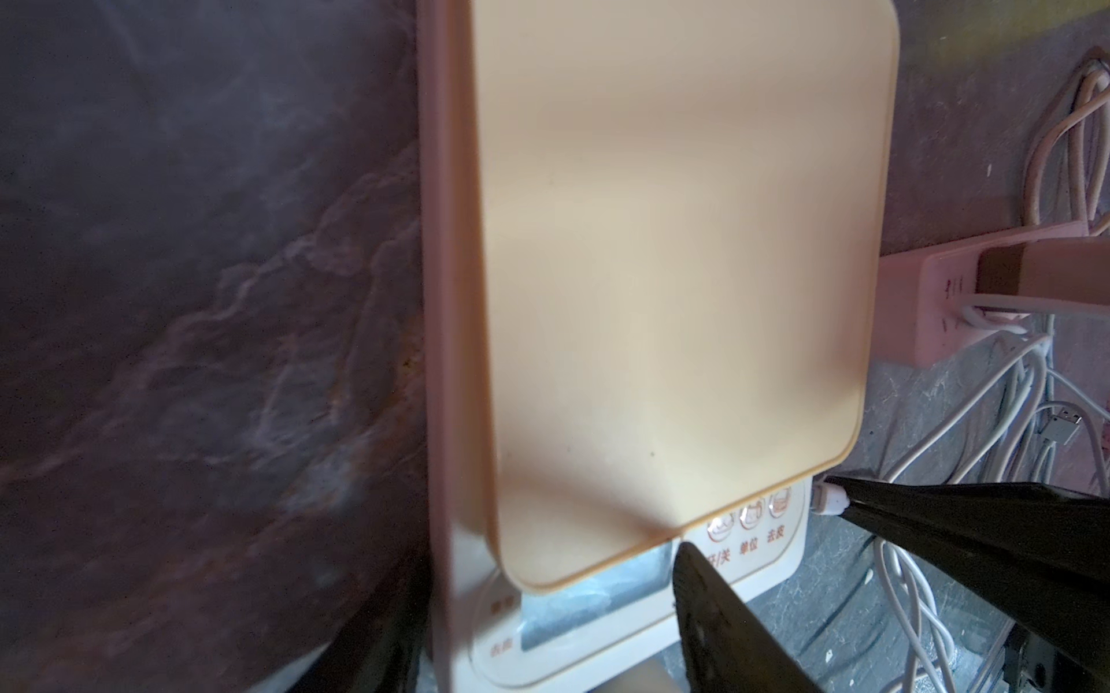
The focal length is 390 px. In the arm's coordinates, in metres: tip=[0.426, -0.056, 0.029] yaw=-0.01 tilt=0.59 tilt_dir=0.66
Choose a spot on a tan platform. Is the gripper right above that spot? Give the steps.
Tan platform: at (660, 269)
Spot straight below the gripper: (522, 527)
Error right in the image ~ 0.017 m
Error up in the image ~ 0.066 m
Image right, in the arm's axes = (cos(yaw), sin(yaw)) = (cos(-0.01), sin(-0.01)) = (1.000, -0.010)
Image up, in the arm's axes = (-sin(yaw), cos(yaw)) = (0.010, 1.000)
Move = error right * image right + error up * image up = 0.017 * (1.000, -0.010) + 0.066 * (0.010, 1.000) = (0.018, 0.066) m
Target = tip + move = (0.426, -0.056) + (0.018, 0.066) = (0.444, 0.010) m
Distance to move = sqrt(0.018**2 + 0.066**2) = 0.068 m
Lined up (within 0.02 m)? 0.068 >= 0.02, so no
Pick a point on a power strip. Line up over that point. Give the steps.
Power strip: at (936, 299)
Spot straight below the gripper: (522, 527)
Error right in the image ~ 0.175 m
Error up in the image ~ 0.060 m
Image right, in the arm's axes = (cos(yaw), sin(yaw)) = (cos(-0.01), sin(-0.01)) = (1.000, -0.010)
Image up, in the arm's axes = (-sin(yaw), cos(yaw)) = (0.010, 1.000)
Move = error right * image right + error up * image up = 0.175 * (1.000, -0.010) + 0.060 * (0.010, 1.000) = (0.176, 0.058) m
Target = tip + move = (0.426, -0.056) + (0.176, 0.058) = (0.602, 0.002) m
Distance to move = sqrt(0.176**2 + 0.058**2) = 0.185 m
Lined up to begin with (within 0.02 m)? 0.185 >= 0.02, so no
